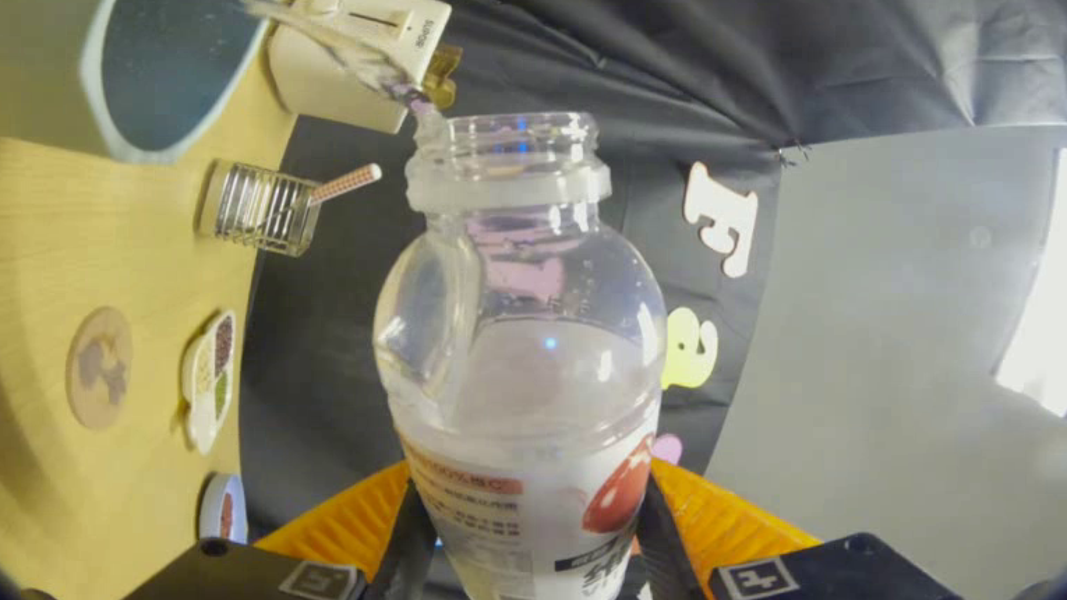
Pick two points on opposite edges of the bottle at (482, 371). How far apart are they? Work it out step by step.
Physical size: about 5.9 cm
Opposite edges: (378, 371), (661, 371)
Size in pixels = 661 - 378 = 283 px
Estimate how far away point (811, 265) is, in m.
1.388
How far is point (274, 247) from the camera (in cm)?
34.0
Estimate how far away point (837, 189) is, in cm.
135.6
